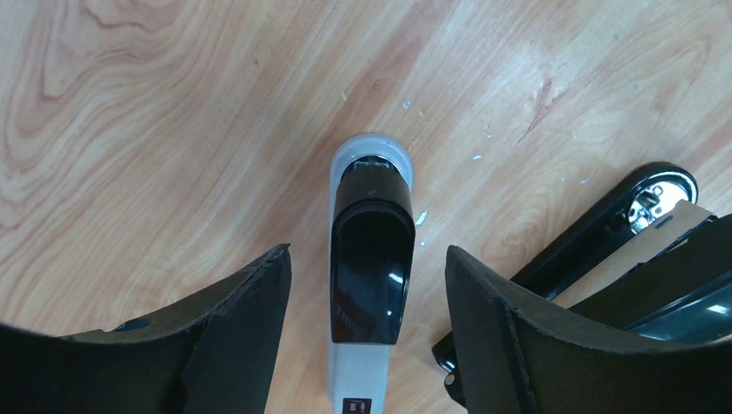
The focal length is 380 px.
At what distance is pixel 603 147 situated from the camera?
17.4 centimetres

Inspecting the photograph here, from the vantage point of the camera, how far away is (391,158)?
0.163m

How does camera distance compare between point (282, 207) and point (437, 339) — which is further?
point (437, 339)

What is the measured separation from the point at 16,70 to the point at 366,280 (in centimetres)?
16.6

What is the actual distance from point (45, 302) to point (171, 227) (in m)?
0.084

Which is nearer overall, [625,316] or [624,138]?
[625,316]

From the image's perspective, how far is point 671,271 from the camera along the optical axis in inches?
5.44

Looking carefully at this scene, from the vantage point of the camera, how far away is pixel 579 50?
15.9 cm

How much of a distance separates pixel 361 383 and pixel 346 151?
100 mm

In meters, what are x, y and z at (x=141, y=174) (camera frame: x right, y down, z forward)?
(-0.102, -0.015, 0.174)

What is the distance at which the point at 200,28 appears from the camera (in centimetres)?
15.3

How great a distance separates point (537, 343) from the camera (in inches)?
2.71

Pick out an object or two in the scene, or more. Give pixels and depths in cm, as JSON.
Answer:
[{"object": "small grey-and-black stapler", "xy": [370, 223], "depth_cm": 11.9}]

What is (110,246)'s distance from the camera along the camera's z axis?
18.6cm

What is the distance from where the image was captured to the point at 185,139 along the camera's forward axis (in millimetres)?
168

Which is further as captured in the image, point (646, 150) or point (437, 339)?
point (437, 339)

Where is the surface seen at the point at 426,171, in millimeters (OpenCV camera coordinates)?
(28, -16, 176)

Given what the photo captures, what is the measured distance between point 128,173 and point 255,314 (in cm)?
11.3
